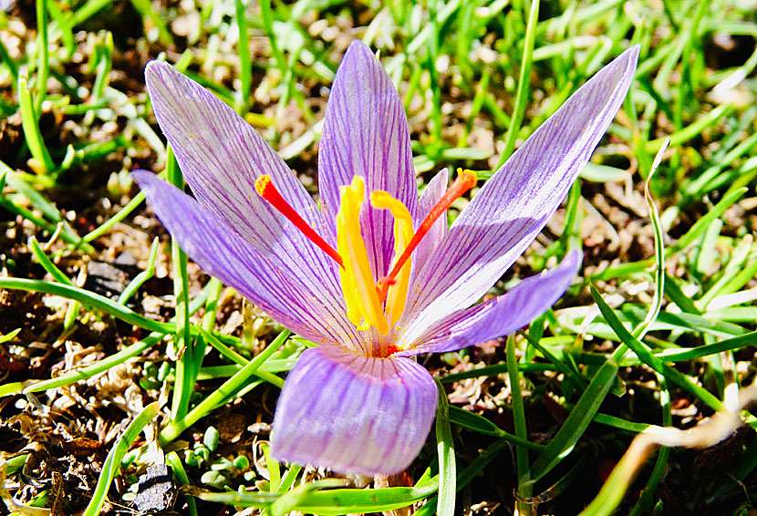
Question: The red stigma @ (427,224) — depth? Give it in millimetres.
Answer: I'd say 138 mm.

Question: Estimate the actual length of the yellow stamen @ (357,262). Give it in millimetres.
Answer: It's about 18 mm long.

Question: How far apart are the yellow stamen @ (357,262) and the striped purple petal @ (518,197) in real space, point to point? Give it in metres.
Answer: ~0.022 m

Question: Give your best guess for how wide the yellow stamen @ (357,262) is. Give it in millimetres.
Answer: Something like 4 mm.

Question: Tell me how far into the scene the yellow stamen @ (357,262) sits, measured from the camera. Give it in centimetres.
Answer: About 13.8 cm from the camera.

